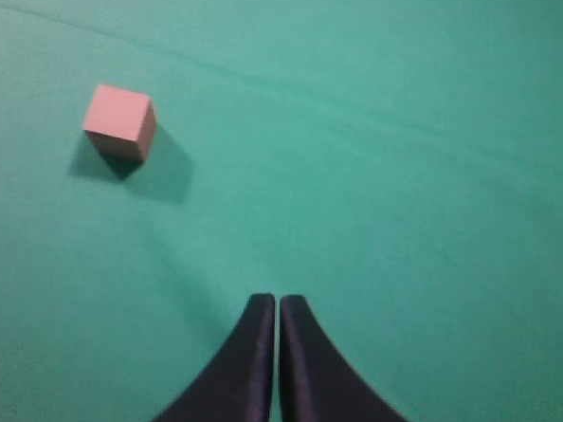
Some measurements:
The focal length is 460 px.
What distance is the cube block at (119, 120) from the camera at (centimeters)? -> 26.5
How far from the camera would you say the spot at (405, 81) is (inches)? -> 13.3
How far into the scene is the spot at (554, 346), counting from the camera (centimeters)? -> 29.4
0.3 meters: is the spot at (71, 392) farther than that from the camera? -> No
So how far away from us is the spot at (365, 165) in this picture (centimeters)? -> 31.3
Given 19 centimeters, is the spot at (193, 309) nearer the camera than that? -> No
